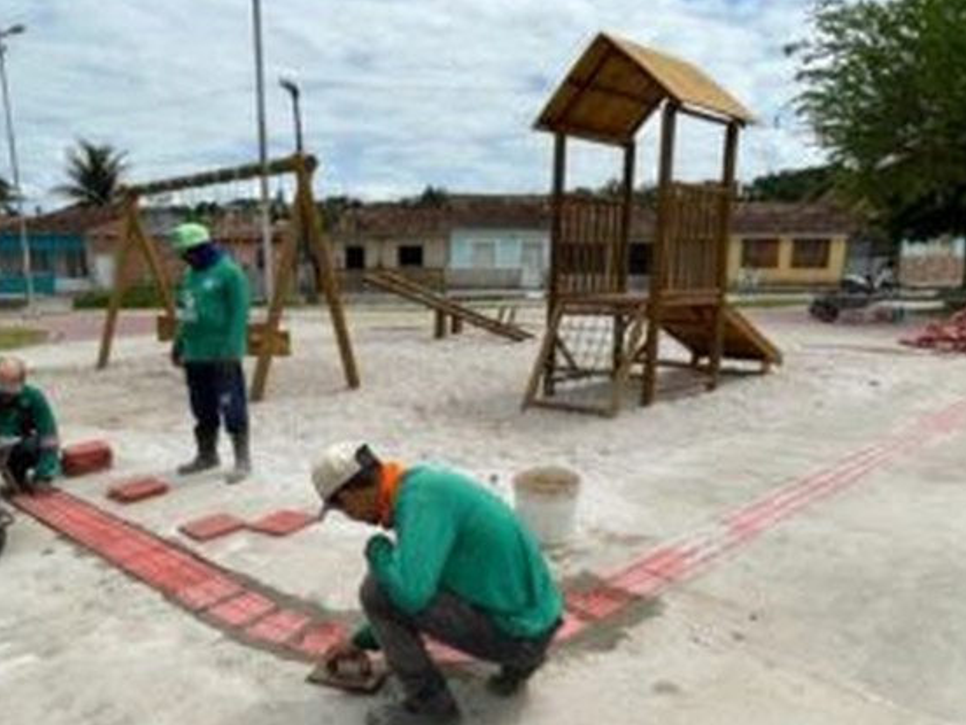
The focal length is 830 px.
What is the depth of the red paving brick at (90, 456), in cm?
528.1
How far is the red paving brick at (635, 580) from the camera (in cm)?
353.1
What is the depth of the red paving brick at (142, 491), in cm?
478.3
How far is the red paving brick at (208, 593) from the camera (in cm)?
344.7
